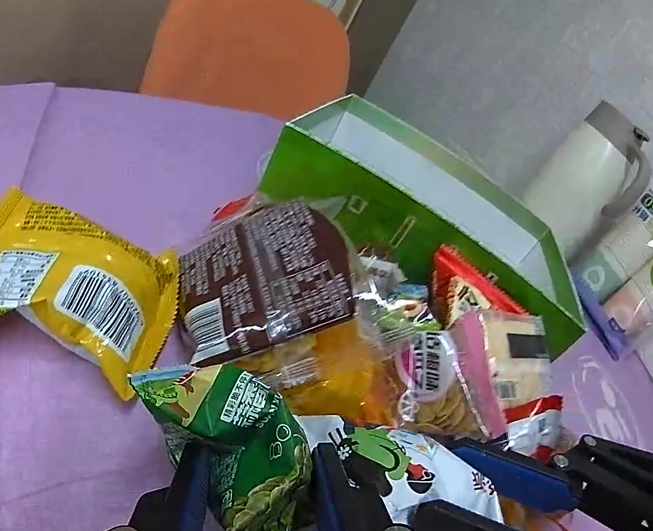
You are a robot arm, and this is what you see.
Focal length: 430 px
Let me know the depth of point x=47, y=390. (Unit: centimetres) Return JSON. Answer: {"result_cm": 15.0}
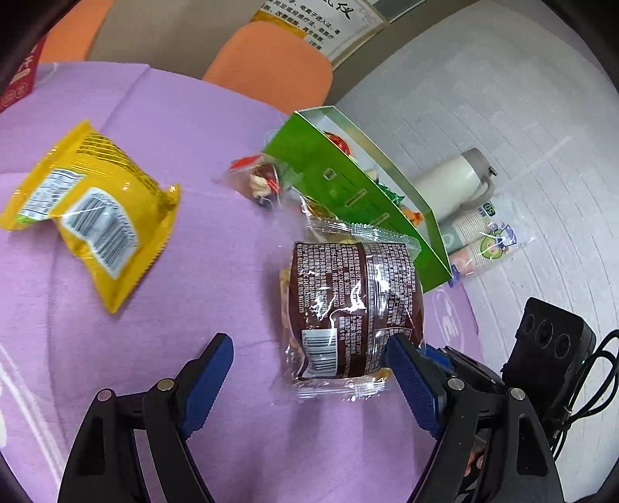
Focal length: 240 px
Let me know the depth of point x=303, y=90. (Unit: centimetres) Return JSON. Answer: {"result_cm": 54.2}
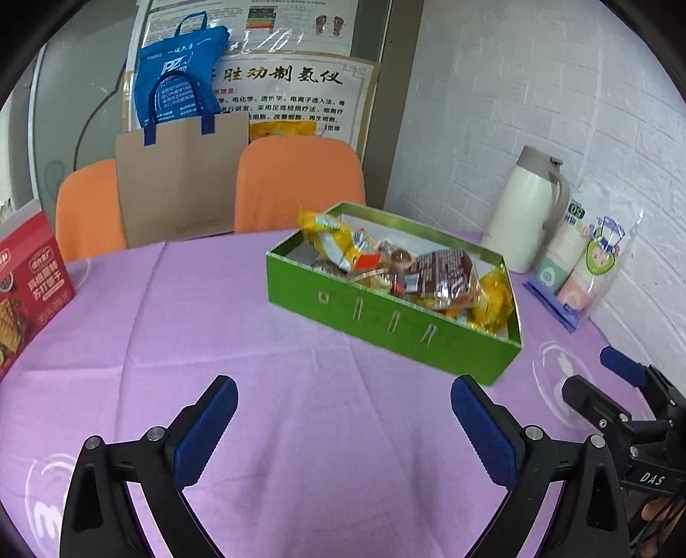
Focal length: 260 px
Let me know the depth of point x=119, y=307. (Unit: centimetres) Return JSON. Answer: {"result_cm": 25.8}
